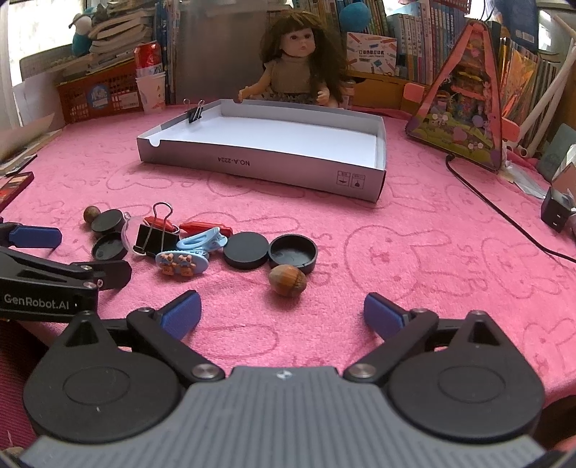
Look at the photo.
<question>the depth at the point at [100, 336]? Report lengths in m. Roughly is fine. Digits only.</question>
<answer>0.06</answer>
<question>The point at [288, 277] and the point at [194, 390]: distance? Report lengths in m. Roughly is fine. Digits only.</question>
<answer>0.11</answer>
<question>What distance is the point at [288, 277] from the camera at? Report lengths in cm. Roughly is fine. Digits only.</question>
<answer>16</answer>
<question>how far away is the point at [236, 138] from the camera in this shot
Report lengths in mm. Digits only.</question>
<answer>377</answer>
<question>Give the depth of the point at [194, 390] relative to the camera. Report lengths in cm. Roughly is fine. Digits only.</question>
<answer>5</answer>
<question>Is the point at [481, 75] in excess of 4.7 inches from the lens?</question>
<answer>yes</answer>
